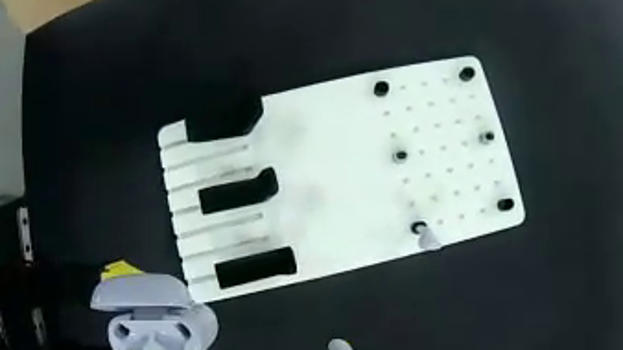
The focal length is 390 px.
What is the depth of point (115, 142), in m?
0.31
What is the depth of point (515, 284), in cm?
32.5
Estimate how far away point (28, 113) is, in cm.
30.8
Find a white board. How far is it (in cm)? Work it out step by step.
Position in the image: (349, 203)
Edges: (321, 84), (358, 268)
Apparent size = sqrt((358 - 321)**2 + (268 - 84)**2) = 188 px
True size ~ 15.8 cm
Depth = focal length * true size / apparent size = 390 * 15.8 / 188 = 32.8 cm
